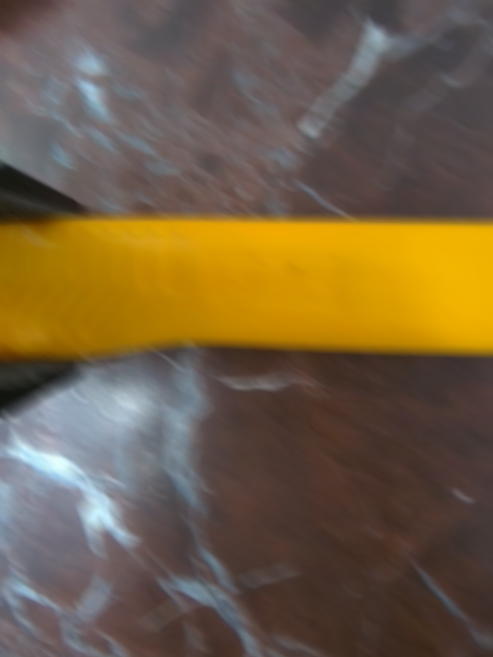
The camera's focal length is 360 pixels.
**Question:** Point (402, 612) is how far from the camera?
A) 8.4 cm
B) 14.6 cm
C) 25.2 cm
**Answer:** A

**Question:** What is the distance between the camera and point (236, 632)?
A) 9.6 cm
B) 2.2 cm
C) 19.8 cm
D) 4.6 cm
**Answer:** A

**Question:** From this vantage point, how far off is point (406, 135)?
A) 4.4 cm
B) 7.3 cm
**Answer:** B

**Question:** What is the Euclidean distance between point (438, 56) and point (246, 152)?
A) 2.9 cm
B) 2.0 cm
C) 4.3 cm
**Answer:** C

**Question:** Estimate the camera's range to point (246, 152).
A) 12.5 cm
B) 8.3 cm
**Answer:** B

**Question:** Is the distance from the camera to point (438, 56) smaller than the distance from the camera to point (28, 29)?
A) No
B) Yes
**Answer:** B

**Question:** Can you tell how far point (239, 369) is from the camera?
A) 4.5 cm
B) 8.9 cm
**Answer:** B

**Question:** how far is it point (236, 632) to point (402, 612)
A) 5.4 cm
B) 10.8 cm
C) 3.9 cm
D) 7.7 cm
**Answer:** C

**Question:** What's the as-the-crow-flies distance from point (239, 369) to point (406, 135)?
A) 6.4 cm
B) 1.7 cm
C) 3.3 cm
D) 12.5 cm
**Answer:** A

